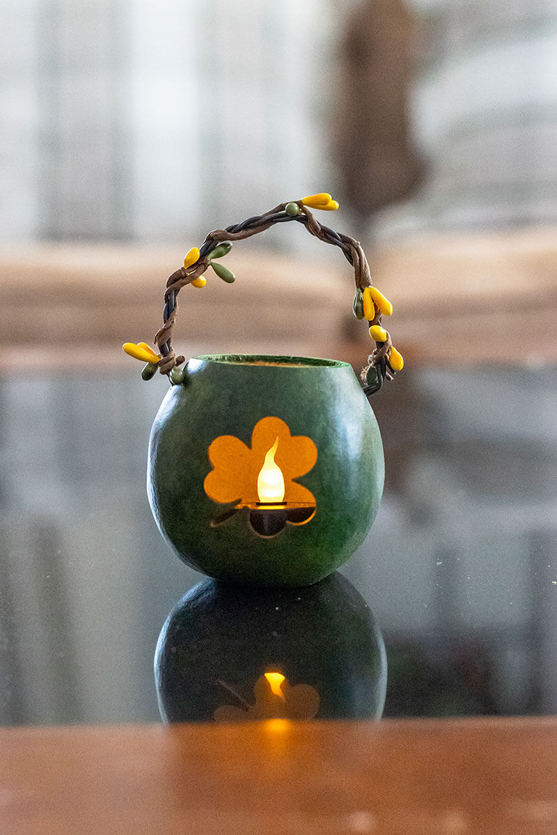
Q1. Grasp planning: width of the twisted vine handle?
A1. My estimate is 7.6 cm.

